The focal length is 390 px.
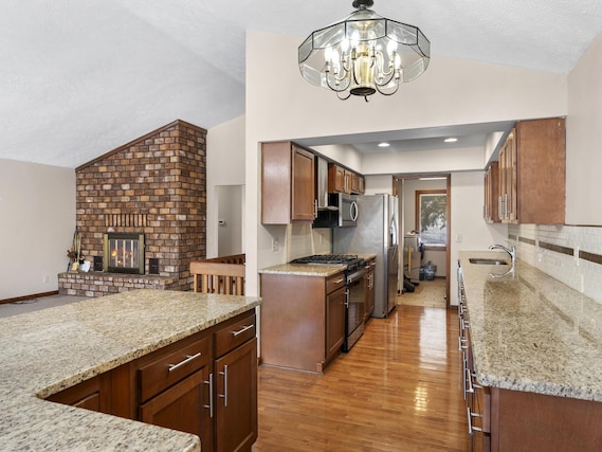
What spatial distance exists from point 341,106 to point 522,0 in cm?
159

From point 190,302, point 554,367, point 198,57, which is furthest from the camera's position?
point 198,57

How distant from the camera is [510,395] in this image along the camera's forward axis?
1.12m

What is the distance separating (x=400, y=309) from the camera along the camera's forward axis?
18.8 ft

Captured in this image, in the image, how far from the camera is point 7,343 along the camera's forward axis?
4.47ft

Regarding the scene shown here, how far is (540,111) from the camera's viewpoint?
255 centimetres

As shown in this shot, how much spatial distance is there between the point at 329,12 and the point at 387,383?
2.80 meters

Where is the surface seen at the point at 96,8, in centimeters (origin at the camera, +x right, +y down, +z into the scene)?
(-178, -189, 341)

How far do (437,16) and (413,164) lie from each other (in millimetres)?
3715

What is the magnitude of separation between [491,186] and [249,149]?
288 centimetres

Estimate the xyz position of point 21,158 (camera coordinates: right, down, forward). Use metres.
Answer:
(-4.21, -1.02, 5.92)

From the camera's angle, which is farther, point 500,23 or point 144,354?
point 500,23

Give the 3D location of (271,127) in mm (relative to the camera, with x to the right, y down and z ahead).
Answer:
(-266, -883, 3485)

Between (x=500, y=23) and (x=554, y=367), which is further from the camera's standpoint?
(x=500, y=23)

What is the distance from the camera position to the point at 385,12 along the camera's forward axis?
2.35 meters

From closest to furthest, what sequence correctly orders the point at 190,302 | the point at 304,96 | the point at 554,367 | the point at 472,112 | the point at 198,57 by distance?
the point at 554,367
the point at 190,302
the point at 472,112
the point at 304,96
the point at 198,57

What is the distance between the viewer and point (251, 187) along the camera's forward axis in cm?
357

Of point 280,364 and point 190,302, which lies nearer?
point 190,302

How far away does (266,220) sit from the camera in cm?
356

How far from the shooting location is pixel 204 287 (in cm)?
364

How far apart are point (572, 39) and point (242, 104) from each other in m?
4.85

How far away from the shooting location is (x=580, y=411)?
1.06m

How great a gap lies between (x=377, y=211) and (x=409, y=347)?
6.18ft
